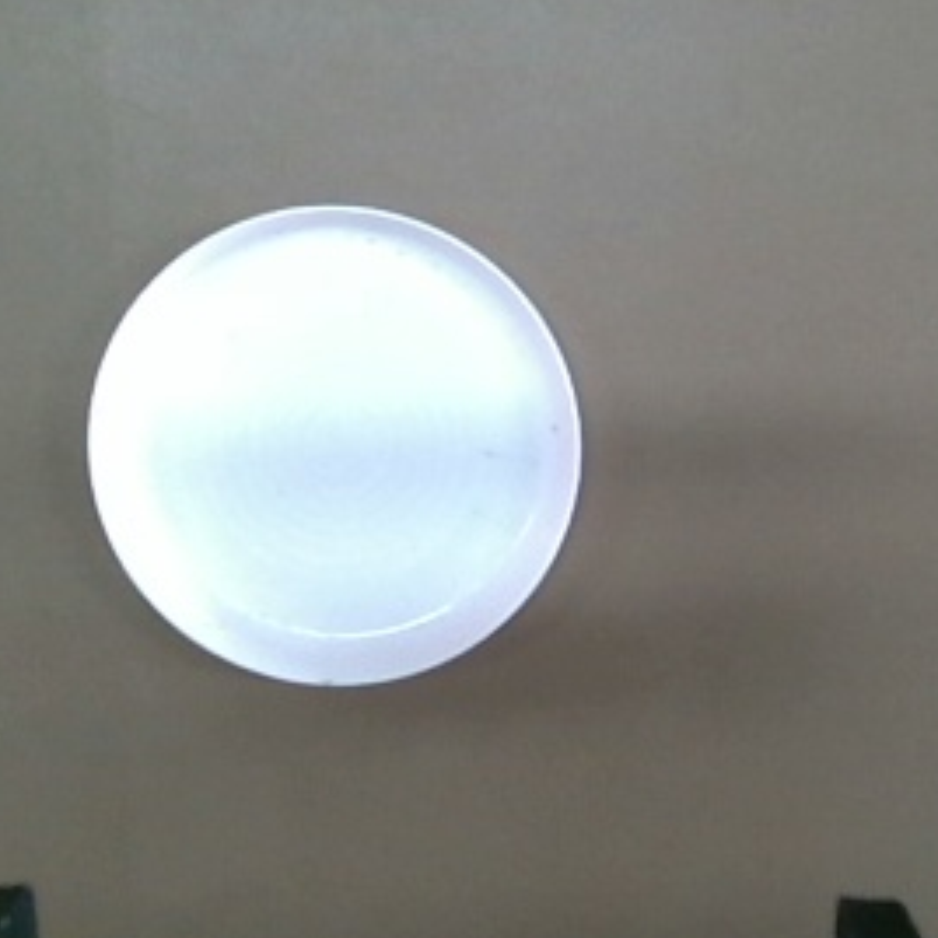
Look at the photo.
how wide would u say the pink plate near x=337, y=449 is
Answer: 18.6 cm
